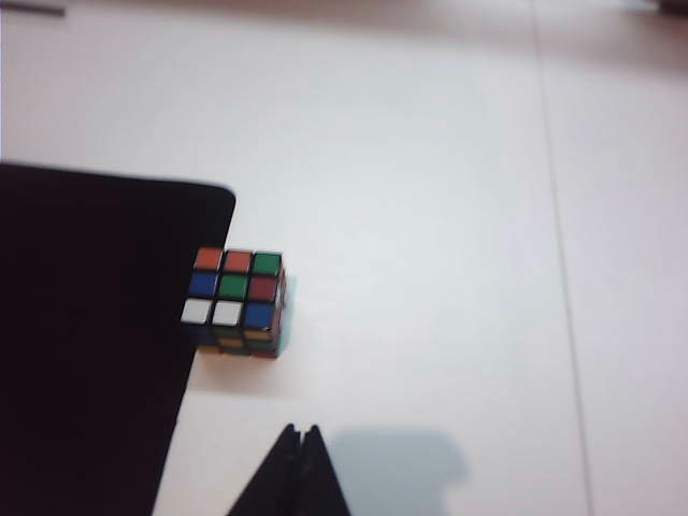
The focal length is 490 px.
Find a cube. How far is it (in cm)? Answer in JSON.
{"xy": [232, 309], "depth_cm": 30.8}
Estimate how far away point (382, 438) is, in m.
0.33
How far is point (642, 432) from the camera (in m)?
0.34
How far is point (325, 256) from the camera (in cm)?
39.8
